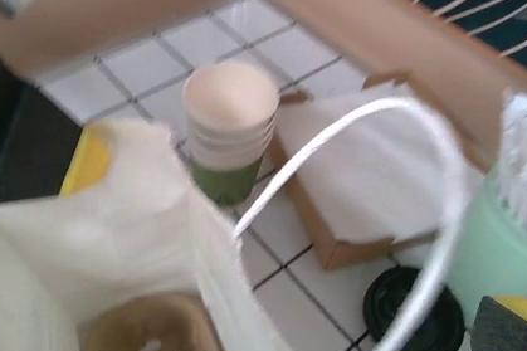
### What lateral and vertical jog brings the TCP onto the line toward the black lid seen at column 438, row 339? [cm] Answer in a sentence.
In its own frame, the gripper should go toward the black lid seen at column 438, row 339 by 19.6 cm right and 29.0 cm down.

### Compute the depth of the black lid seen at column 438, row 339 in camera coordinates. [cm] Answer in a sentence.
The black lid seen at column 438, row 339 has a depth from the camera of 45.3 cm.

